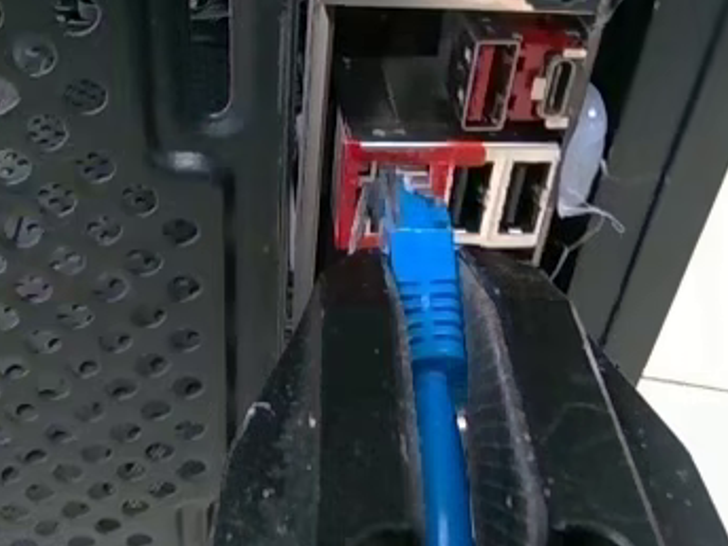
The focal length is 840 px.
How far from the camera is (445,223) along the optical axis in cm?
10.3

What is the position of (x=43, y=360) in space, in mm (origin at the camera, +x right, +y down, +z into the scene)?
(-50, 14, 130)

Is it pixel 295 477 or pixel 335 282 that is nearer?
pixel 295 477

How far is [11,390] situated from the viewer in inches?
5.24

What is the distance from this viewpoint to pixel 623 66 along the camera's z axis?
118mm

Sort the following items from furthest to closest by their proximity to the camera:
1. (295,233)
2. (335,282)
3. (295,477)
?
1. (295,233)
2. (335,282)
3. (295,477)

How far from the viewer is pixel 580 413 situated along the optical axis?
0.221 feet

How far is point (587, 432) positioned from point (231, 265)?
7.0 cm

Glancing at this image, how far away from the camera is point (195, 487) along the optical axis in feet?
0.513

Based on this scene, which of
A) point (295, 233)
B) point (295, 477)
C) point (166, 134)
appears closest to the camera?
point (295, 477)

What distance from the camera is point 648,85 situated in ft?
0.391

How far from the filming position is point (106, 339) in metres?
0.130

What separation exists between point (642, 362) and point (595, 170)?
0.156 ft

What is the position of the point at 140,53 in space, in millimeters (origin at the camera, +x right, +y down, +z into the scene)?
(-28, -27, 101)

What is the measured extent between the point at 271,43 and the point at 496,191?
4.5 centimetres

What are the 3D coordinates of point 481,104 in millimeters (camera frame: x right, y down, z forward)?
(17, -24, 120)

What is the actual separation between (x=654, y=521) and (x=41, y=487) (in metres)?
0.118

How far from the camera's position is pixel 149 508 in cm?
15.8

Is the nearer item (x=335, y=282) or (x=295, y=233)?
(x=335, y=282)

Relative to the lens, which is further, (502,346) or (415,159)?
(415,159)

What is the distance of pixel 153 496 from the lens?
155 mm

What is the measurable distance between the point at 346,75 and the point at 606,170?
1.69 inches

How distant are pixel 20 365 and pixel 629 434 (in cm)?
9.8
